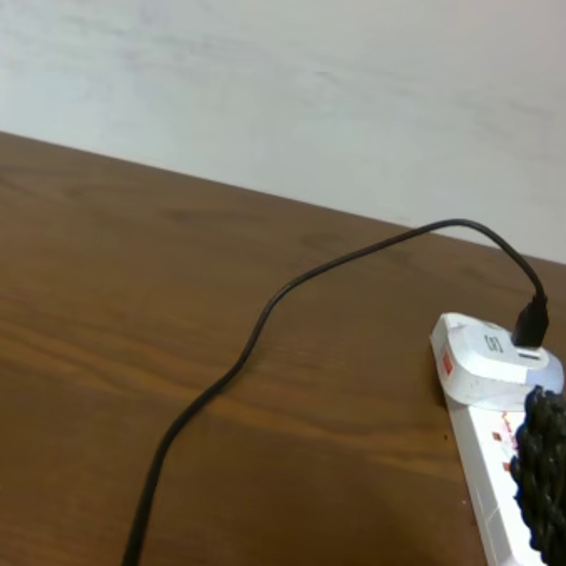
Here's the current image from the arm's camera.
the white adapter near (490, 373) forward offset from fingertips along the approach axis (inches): 7.5
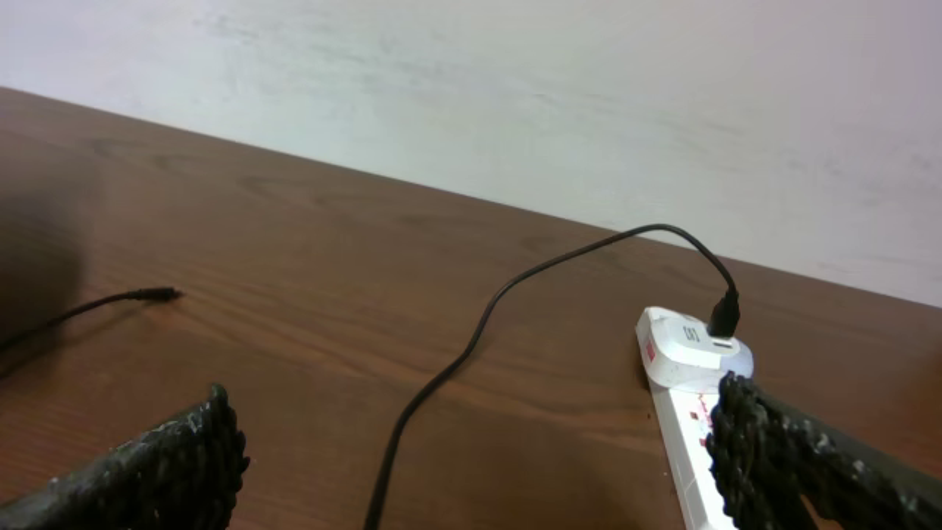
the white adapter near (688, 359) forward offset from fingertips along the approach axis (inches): 7.5
